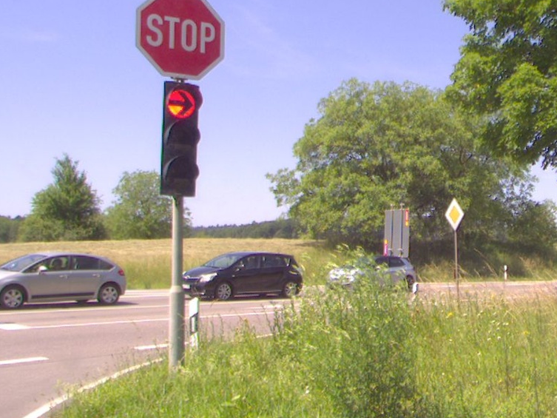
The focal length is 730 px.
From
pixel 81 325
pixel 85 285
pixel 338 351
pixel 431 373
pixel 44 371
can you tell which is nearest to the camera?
pixel 338 351

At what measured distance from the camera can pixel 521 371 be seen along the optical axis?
6500 millimetres

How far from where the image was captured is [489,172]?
5563cm

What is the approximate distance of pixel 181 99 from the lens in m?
7.93

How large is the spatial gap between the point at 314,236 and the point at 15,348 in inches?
1484

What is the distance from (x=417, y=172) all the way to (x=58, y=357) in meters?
42.0

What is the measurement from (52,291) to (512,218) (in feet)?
145

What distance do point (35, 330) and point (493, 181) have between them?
135ft

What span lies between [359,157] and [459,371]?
2032 inches

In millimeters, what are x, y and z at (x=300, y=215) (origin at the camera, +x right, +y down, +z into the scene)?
(1683, 422, 52012)

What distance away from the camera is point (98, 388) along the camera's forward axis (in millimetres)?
8610

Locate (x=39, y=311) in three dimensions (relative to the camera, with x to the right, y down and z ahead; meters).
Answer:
(-5.83, 2.50, 19.85)

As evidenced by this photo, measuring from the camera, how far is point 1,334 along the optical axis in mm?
15143

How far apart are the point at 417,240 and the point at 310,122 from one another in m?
13.1

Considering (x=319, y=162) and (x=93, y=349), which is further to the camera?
(x=319, y=162)

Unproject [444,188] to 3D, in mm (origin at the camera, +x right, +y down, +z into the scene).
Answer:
(11209, -1423, 48354)

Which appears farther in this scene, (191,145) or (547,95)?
(547,95)

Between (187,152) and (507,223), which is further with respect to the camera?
(507,223)

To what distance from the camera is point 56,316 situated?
61.9 ft

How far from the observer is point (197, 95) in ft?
26.1

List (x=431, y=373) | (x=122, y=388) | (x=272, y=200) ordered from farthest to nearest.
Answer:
(x=272, y=200), (x=122, y=388), (x=431, y=373)

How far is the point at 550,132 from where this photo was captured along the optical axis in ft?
48.2

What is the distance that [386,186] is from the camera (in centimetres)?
4863
